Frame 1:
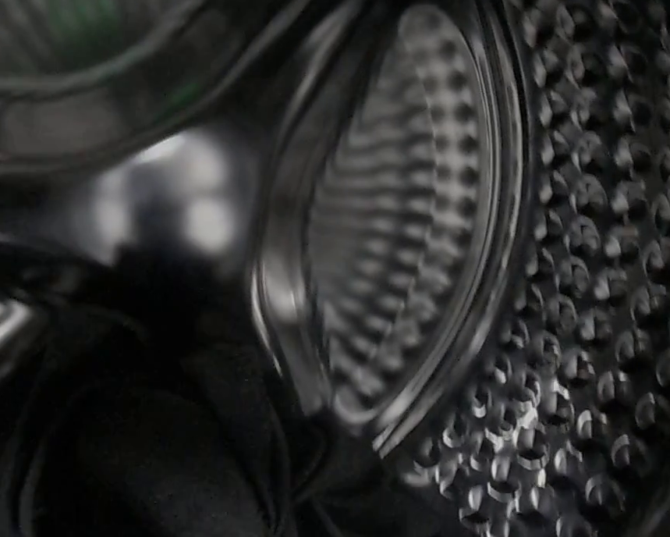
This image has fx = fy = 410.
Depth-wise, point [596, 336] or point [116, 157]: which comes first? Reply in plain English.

Point [116, 157] is nearer the lens.

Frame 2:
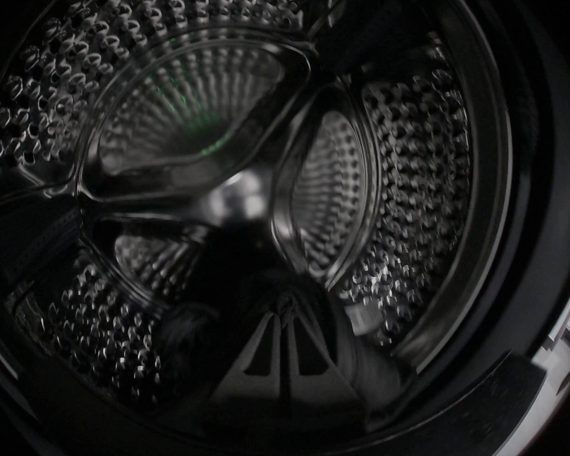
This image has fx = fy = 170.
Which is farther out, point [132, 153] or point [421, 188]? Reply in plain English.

Point [421, 188] is deeper.

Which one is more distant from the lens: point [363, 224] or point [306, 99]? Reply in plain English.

Point [363, 224] is the farther one.

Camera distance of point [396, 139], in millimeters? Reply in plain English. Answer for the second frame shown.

Roughly 200 millimeters from the viewpoint.

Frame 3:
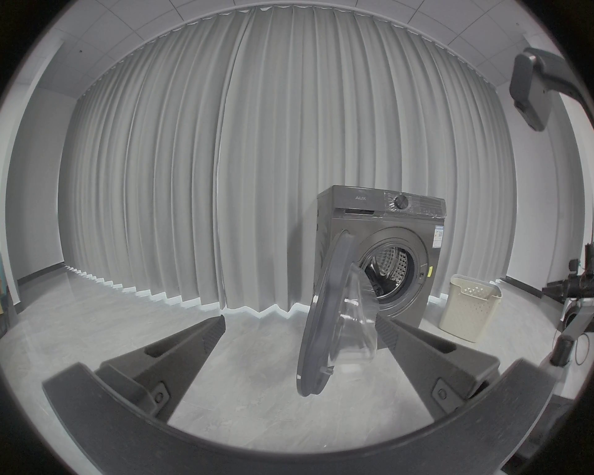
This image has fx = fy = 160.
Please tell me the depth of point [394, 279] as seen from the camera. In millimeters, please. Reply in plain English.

It's about 816 millimeters away.

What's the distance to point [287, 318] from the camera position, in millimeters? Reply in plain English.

1071 millimeters.

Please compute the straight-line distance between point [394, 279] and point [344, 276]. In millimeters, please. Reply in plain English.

That's roughly 730 millimeters.

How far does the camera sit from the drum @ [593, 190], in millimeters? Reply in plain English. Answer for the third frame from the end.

Approximately 236 millimeters.

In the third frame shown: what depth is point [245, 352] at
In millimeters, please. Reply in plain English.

I'd say 734 millimeters.

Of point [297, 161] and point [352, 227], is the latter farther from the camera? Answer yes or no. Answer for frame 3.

No.

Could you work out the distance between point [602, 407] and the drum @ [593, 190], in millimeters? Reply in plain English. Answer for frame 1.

Around 127 millimeters.

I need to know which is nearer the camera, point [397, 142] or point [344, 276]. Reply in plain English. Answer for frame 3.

It's point [344, 276].

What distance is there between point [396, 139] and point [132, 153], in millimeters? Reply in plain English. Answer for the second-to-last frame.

Roughly 358 millimeters.

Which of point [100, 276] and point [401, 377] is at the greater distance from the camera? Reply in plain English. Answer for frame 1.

Point [401, 377] is the farther one.

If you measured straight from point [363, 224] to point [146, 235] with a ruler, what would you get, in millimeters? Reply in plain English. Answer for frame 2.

Roughly 361 millimeters.

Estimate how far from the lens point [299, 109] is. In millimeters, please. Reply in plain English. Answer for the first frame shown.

The camera is 190 millimeters from point [299, 109].

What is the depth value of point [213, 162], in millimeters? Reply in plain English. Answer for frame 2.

The depth is 174 millimeters.

